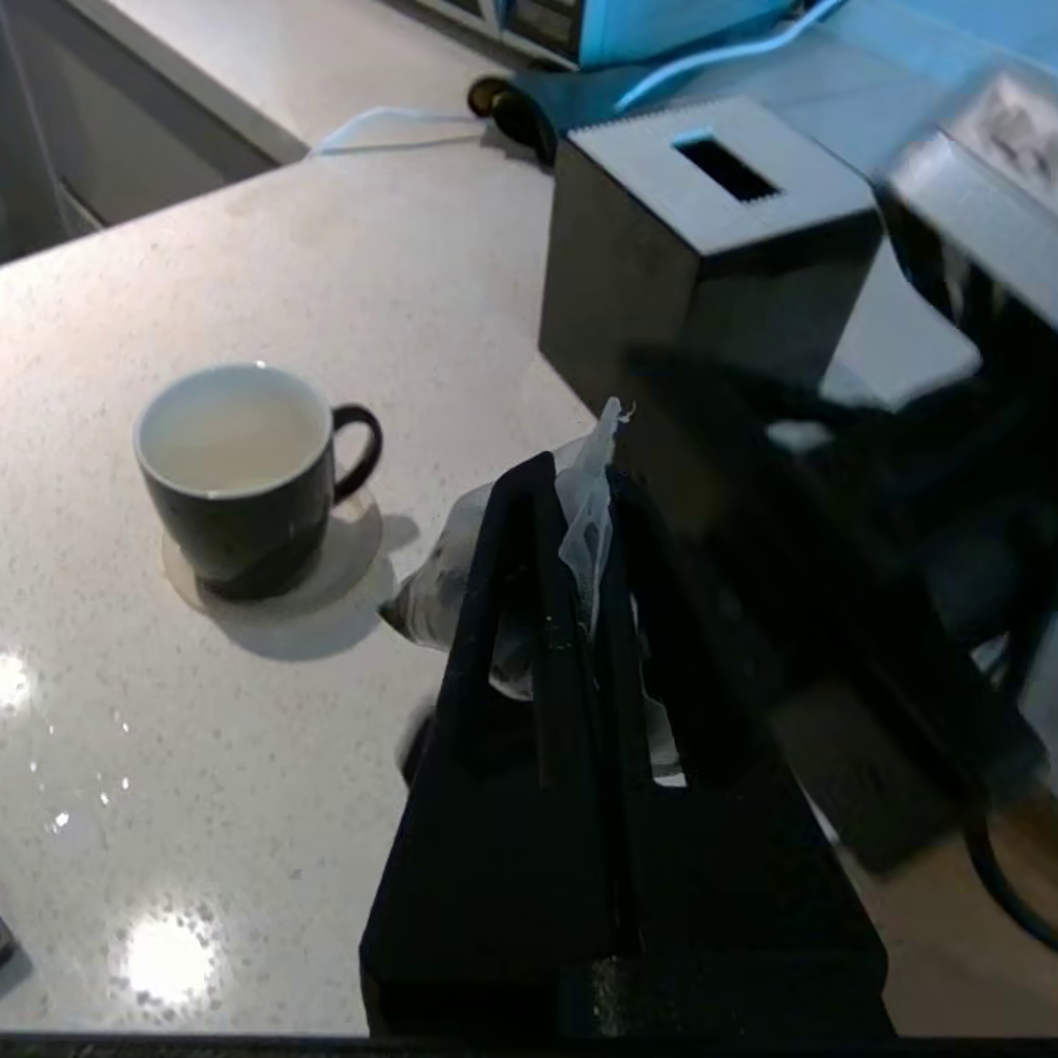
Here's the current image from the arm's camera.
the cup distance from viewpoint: 0.450 metres
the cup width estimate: 0.098 metres
